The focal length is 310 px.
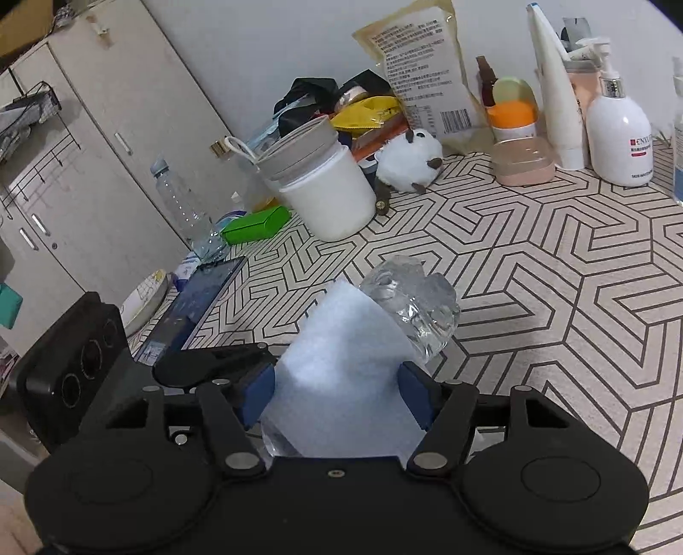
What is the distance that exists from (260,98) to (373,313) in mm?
916

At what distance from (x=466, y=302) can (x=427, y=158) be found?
20.5 centimetres

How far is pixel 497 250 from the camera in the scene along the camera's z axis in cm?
23.9

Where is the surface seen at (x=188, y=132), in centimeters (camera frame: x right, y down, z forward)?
(-51.9, -58.8, 92.4)

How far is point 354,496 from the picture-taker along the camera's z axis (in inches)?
1.92

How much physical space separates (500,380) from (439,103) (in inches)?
13.86

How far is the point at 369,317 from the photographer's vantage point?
0.15m

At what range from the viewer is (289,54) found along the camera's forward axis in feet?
1.97

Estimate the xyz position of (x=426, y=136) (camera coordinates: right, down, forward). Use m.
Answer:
(0.108, -0.195, 0.337)

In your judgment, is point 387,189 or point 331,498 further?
point 387,189

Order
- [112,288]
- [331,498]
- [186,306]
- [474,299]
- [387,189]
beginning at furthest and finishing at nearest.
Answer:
[112,288], [186,306], [387,189], [474,299], [331,498]

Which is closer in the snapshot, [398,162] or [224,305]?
[398,162]

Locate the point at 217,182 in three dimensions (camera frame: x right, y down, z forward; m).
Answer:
(-0.432, -0.425, 1.047)

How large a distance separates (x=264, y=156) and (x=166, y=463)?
0.36 meters

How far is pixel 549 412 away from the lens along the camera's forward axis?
0.230 feet

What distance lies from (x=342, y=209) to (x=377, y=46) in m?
0.28

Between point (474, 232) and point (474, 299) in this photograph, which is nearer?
point (474, 299)

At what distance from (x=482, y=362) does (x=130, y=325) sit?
1.999 ft

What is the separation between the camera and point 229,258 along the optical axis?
549 mm

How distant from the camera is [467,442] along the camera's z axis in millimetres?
65

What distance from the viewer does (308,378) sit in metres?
0.14

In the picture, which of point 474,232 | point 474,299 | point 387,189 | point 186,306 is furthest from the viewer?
point 186,306

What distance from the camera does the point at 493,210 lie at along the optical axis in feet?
0.91
